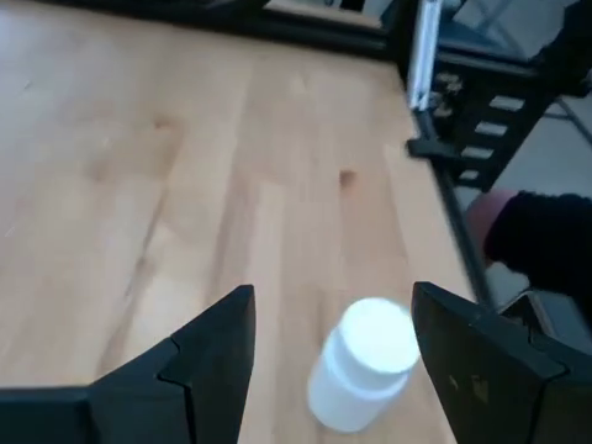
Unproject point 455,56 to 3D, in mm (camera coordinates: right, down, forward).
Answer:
(217, -225, 542)

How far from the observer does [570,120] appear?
8.286 feet

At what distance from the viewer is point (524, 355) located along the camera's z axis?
0.211 feet

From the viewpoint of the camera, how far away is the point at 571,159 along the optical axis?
2186mm

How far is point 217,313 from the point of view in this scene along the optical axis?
0.085 meters

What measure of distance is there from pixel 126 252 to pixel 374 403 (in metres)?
0.178

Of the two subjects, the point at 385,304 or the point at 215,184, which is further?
the point at 215,184

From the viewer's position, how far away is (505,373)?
0.066 metres

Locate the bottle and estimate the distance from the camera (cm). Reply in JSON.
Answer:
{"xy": [364, 363], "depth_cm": 16.1}

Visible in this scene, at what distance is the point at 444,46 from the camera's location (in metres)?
0.555

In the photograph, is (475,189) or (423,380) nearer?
(423,380)

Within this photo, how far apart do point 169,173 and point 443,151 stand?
10.26 inches

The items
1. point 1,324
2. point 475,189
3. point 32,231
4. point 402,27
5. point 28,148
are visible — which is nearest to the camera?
point 1,324

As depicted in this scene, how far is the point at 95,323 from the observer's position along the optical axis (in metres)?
0.223

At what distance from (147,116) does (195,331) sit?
13.01 inches

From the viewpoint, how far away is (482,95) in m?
0.557

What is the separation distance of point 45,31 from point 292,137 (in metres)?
0.310

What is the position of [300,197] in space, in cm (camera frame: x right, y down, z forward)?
(0.3, -1.9, 32.3)
